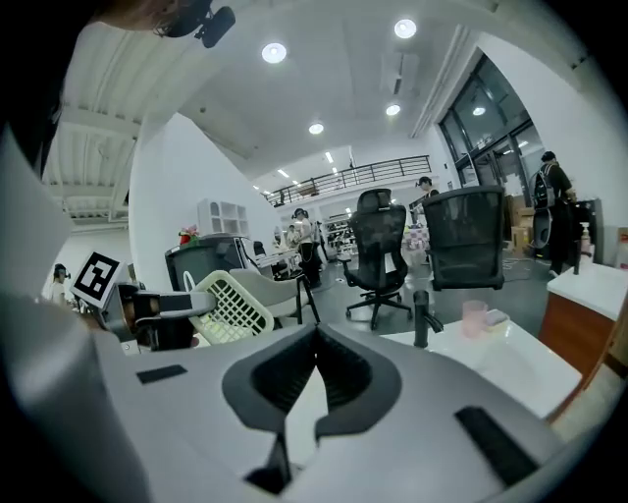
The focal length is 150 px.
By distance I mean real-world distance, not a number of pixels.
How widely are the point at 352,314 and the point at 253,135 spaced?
6859mm

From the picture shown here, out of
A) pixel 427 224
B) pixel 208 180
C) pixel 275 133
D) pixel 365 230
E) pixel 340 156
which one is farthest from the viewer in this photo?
pixel 340 156

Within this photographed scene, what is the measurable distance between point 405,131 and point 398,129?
350mm

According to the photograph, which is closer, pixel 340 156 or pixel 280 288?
pixel 280 288

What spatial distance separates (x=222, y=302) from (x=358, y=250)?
3.616 feet

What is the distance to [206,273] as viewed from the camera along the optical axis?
3.021 feet

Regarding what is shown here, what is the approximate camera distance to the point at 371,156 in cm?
539.5

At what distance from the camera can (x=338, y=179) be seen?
5901 mm

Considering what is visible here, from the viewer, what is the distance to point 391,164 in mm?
5113

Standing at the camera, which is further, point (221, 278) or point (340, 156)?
point (340, 156)

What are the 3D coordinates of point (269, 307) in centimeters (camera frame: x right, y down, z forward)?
(-36.5, 42.1, 104.6)

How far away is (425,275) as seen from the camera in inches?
80.95

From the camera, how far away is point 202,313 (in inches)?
6.33

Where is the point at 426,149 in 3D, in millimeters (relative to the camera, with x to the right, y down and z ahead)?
(4378, -4088, 4465)

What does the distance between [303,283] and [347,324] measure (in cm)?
70.6

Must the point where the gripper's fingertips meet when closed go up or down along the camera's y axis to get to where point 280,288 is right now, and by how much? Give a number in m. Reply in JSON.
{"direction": "down", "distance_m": 0.172}

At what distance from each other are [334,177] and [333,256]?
348.0 cm

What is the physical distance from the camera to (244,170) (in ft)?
19.988

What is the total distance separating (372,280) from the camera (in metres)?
1.173

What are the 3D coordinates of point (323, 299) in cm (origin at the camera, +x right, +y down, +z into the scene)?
(8.3, 71.7, 214.4)

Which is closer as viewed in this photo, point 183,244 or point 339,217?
point 183,244

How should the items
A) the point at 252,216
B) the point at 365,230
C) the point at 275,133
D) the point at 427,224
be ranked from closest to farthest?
the point at 427,224, the point at 365,230, the point at 252,216, the point at 275,133

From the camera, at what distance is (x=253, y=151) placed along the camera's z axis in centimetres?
564.0

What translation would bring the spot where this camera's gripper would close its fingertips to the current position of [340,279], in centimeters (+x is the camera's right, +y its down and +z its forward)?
(46.3, 52.9, 287.3)

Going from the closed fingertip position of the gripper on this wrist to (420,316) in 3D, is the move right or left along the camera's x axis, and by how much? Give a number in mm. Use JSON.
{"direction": "right", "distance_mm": 299}

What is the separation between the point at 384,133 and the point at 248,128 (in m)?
5.425

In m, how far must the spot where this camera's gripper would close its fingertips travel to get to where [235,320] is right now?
0.142
